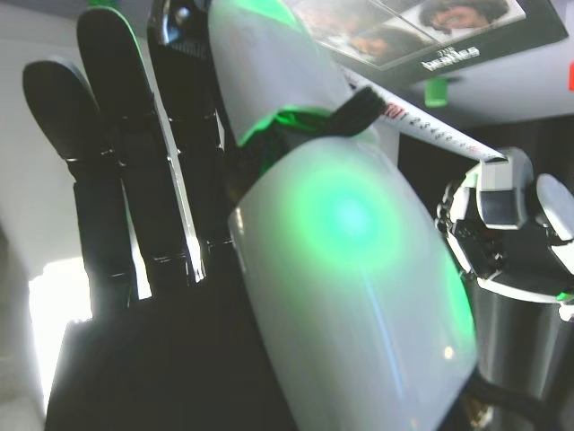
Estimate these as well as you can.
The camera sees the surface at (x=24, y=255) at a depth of 10 inches.
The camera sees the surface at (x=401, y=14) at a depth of 7 inches.
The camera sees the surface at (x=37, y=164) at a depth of 9 inches.
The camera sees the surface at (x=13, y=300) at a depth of 10 inches.
